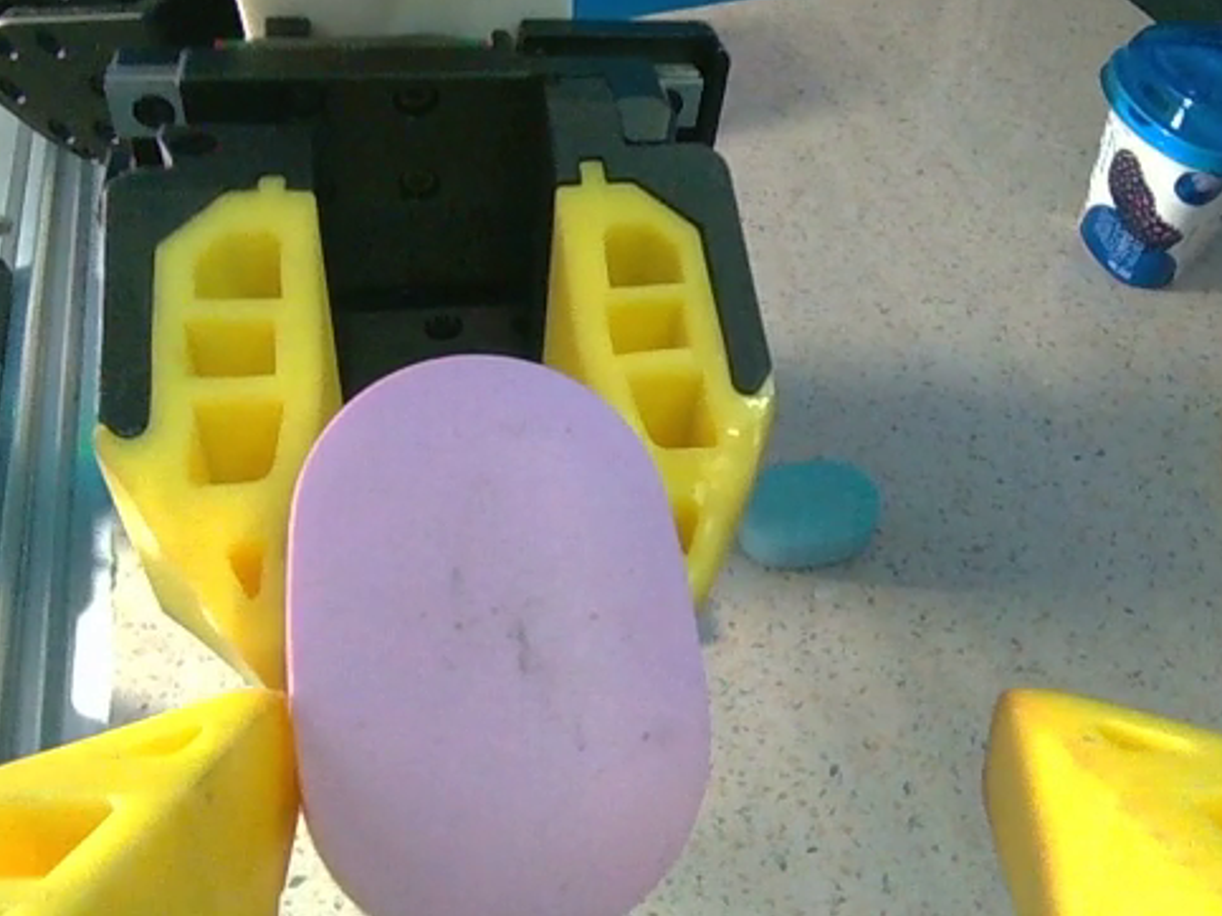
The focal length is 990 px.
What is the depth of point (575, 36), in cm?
16.8
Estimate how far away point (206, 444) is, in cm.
11.8
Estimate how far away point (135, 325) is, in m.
0.118
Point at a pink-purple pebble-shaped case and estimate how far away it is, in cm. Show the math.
Position in the image: (502, 717)
Edge pixels: (290, 682), (697, 629)
Size in pixels = sqrt((697 - 290)**2 + (682 - 629)**2) = 410 px
True size ~ 3.8 cm
Depth = focal length * true size / size in pixels = 990 * 3.8 / 410 = 9.2 cm
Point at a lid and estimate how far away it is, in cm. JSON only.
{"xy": [1220, 97], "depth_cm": 45.2}
